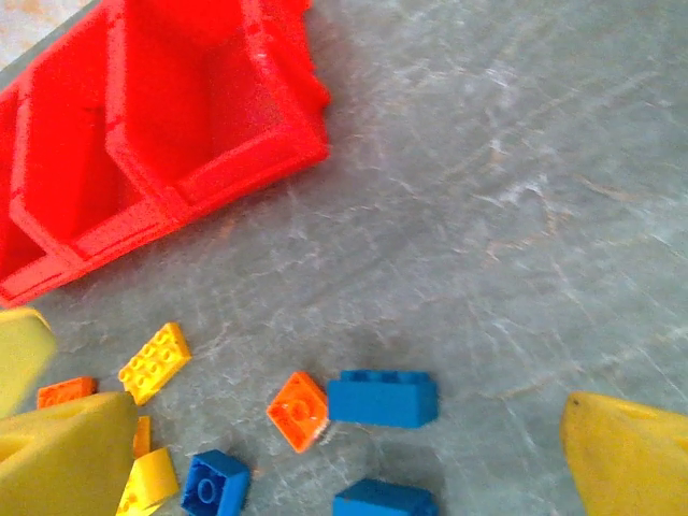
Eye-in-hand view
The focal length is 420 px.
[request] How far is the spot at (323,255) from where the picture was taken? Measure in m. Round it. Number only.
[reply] 0.27
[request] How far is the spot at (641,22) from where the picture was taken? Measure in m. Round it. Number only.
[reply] 0.20
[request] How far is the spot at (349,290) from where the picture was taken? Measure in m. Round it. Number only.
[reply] 0.25
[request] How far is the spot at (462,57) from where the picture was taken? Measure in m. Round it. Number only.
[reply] 0.25
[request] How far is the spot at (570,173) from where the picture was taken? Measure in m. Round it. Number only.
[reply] 0.21
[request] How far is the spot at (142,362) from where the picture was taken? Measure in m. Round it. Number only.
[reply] 0.31
